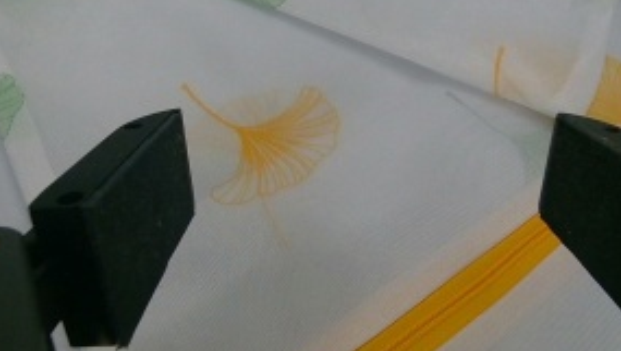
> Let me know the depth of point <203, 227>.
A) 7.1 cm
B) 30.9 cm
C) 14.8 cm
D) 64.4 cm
C)
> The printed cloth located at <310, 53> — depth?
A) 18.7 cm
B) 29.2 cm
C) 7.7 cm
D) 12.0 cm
A)
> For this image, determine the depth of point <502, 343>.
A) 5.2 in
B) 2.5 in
A)
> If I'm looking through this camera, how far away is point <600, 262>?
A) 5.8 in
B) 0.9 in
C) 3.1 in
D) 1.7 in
C)
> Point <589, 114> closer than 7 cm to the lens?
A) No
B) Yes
A)
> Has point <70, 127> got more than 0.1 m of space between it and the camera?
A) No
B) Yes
B)
